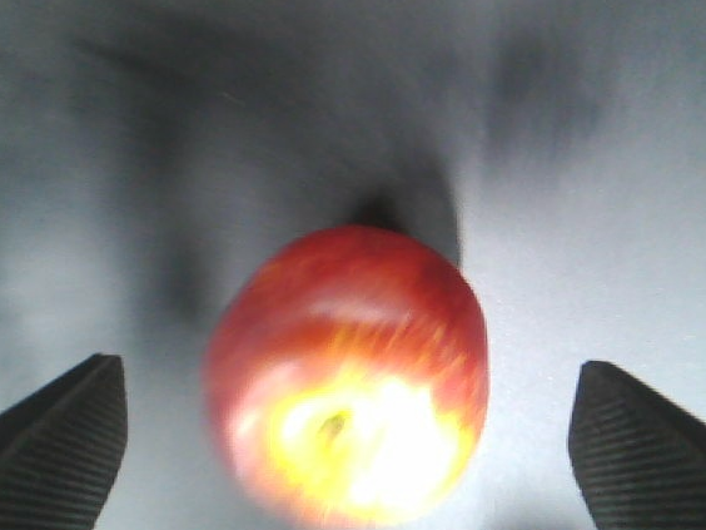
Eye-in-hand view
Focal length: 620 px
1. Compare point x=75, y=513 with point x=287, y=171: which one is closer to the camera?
point x=75, y=513
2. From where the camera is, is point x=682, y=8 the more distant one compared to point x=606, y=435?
Yes
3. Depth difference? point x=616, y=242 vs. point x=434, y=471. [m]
0.062
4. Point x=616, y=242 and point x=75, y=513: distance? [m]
0.184
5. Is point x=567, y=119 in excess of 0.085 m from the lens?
Yes
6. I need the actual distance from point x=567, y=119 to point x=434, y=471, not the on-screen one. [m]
0.124
